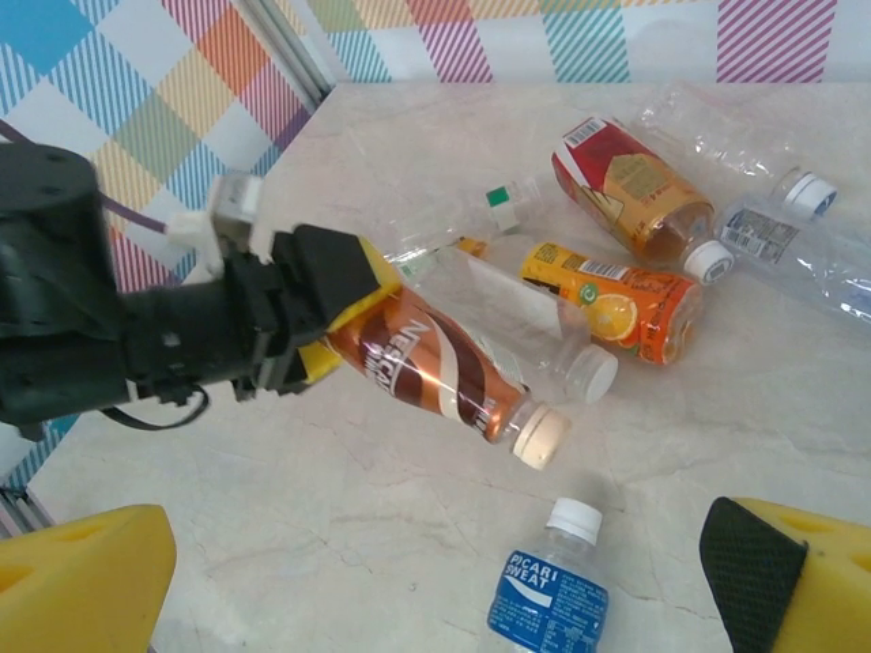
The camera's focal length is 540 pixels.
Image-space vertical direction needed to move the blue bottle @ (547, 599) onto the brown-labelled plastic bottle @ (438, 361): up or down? up
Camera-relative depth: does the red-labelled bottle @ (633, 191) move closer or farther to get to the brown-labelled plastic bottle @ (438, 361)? closer
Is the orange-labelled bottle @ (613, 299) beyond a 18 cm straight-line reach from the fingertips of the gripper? yes
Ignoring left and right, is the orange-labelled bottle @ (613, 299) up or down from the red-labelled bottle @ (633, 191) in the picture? down
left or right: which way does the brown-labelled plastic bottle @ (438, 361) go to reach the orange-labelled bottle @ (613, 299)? right
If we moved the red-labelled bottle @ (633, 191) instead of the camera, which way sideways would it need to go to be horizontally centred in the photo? left
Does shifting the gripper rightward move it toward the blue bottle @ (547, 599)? yes
